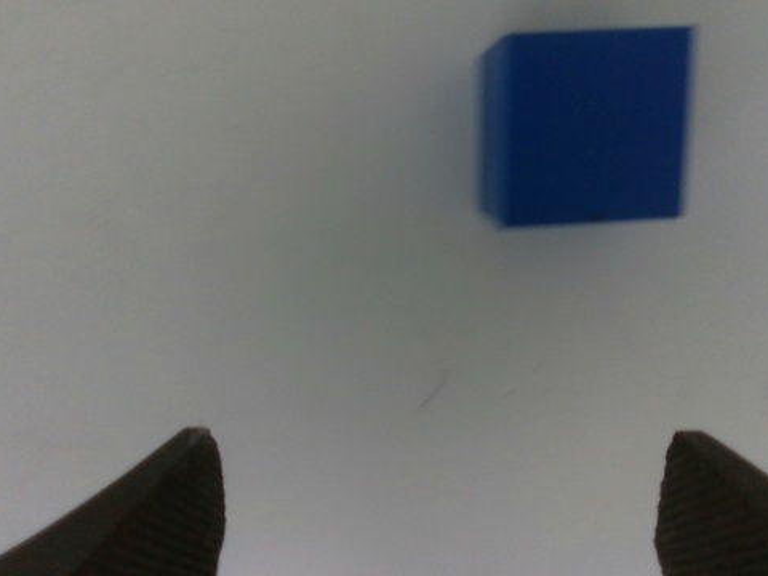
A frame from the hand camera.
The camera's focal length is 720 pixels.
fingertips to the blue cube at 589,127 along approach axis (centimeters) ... 10.4
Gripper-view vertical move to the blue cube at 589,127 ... up
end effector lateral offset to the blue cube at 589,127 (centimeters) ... 4.4 right
